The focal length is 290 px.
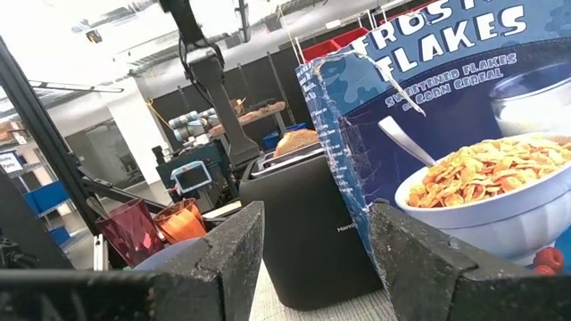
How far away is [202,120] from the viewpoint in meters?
2.914

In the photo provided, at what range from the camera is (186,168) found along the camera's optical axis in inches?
104.66

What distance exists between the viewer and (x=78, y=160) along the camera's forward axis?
637mm

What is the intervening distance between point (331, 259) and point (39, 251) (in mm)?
3134

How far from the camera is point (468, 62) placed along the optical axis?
21.2 cm

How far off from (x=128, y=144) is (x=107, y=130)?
0.361m

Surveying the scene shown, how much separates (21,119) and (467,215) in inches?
30.31

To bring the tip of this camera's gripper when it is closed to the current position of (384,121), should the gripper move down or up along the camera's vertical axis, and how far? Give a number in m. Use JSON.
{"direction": "up", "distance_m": 0.050}

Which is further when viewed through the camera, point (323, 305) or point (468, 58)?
point (323, 305)

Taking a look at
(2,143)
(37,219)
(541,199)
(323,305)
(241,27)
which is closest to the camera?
(541,199)

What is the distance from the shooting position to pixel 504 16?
0.205 meters

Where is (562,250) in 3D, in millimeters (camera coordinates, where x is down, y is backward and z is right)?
(64, -207, 200)

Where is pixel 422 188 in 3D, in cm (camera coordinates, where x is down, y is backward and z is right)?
(2.1, -22.4, 10.6)

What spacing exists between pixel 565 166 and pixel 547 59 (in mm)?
77

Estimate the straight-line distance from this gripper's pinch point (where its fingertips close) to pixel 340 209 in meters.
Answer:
0.189

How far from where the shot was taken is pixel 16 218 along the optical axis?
2.387m

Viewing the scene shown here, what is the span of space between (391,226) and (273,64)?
172.48 inches

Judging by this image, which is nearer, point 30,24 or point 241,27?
point 30,24

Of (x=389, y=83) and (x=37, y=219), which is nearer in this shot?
(x=389, y=83)

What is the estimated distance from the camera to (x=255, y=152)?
650 mm

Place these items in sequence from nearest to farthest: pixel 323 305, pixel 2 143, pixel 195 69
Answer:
pixel 323 305 < pixel 195 69 < pixel 2 143

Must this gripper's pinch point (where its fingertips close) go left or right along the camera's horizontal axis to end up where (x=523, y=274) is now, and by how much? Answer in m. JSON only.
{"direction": "right", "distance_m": 0.035}

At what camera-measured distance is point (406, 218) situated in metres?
0.086

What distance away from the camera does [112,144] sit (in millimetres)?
4435

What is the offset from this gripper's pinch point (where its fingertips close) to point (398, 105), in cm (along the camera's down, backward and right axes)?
(-6.2, -11.2, 7.6)

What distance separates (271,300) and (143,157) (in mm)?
4728

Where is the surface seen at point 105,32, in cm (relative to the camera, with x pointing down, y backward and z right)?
(-177.1, -388.5, -246.3)
